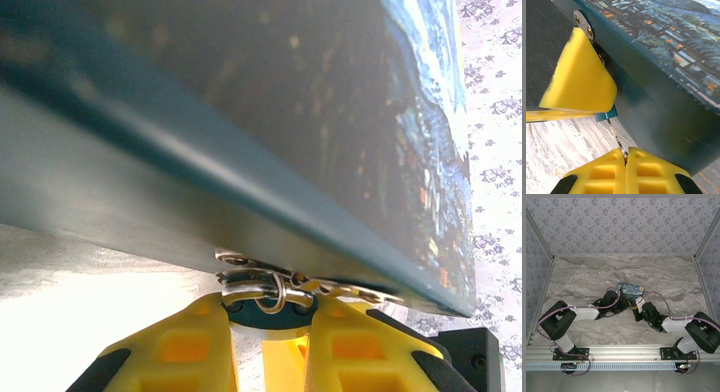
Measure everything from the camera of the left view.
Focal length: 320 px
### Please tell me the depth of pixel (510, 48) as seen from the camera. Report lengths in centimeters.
Seen from the camera, pixel (510, 48) lies at a depth of 50.9 centimeters.

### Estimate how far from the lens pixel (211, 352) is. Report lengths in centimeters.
The camera sees pixel (211, 352) at a depth of 6.3 centimeters.

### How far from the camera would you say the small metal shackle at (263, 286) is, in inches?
Relative to the camera, the small metal shackle at (263, 286) sits at a depth of 3.2 inches.

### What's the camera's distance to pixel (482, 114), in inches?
Measured from the camera, pixel (482, 114) is 20.5 inches away.

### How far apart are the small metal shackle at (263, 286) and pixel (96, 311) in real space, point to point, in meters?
A string stretched from the small metal shackle at (263, 286) to pixel (96, 311) would measure 0.074 meters.

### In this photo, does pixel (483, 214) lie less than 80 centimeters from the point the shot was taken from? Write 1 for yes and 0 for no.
1

